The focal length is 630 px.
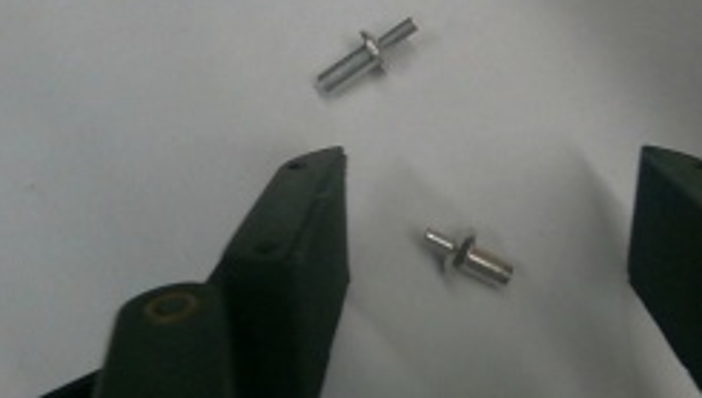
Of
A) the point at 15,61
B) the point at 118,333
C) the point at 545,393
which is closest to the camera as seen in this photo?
the point at 118,333

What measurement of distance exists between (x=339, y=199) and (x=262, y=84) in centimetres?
4.2

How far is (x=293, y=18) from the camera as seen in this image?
12.4 cm

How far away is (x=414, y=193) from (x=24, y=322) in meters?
0.072

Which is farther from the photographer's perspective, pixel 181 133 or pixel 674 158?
pixel 181 133

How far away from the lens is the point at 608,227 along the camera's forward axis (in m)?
0.109

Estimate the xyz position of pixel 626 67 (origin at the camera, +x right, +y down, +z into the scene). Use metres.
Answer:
(0.054, -0.026, 0.115)

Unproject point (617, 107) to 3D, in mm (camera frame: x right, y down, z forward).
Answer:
(51, -18, 113)

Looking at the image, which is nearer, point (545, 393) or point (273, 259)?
point (273, 259)

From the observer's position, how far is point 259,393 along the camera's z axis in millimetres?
73

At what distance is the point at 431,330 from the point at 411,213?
0.069 feet

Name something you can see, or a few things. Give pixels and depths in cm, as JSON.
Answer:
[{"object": "small metal pin", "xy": [468, 253], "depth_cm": 10.9}]

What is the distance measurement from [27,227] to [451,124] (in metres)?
0.080

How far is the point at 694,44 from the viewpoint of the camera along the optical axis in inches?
4.48

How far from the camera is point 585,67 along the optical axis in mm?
116

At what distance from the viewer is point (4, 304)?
11.9 centimetres

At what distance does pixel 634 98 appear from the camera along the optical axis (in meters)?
0.113

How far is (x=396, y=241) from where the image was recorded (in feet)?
0.372
